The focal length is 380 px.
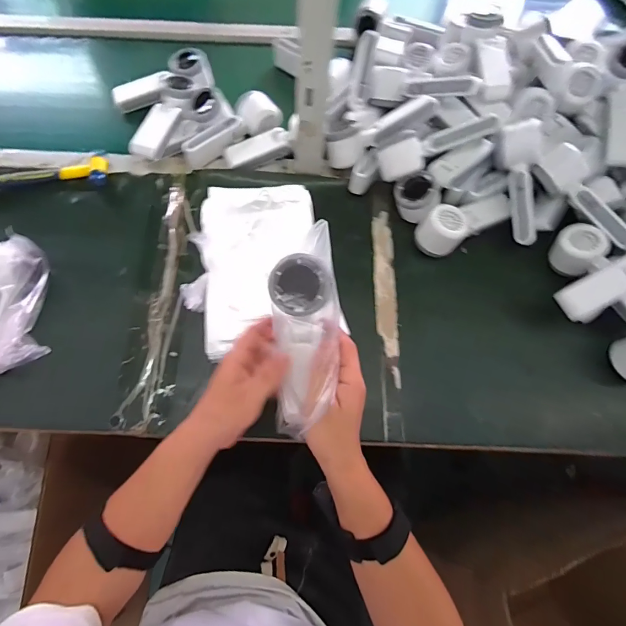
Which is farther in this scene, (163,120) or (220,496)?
(163,120)

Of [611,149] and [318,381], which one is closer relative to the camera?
[318,381]

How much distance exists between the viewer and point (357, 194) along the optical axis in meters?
0.597

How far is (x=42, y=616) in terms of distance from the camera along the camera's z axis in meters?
0.290

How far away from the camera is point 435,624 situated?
0.349 m

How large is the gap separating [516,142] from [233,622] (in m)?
0.726

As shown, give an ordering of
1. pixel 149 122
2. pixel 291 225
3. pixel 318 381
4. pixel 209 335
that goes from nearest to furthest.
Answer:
pixel 318 381 → pixel 209 335 → pixel 291 225 → pixel 149 122

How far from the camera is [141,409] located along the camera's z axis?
0.470 m

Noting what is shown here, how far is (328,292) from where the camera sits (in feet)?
1.156

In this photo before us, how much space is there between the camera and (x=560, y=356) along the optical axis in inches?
20.91

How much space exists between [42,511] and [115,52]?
5.157 feet

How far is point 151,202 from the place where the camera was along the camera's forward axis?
59.4 centimetres

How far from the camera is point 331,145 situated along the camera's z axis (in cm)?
59.4

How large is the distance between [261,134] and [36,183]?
36.1cm

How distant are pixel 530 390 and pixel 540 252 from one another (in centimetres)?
21.1

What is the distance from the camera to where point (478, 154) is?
1.901ft

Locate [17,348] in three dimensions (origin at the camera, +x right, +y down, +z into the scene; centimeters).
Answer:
(-37.2, 4.5, 45.9)

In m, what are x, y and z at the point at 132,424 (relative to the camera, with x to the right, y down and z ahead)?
(-0.227, 0.140, 0.460)

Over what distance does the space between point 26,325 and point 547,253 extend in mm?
736

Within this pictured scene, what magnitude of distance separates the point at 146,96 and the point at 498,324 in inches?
26.43

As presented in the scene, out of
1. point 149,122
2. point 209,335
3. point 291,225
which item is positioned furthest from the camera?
point 149,122

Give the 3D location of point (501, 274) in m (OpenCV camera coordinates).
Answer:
(0.280, -0.056, 0.588)

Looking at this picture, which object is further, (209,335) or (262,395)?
(209,335)
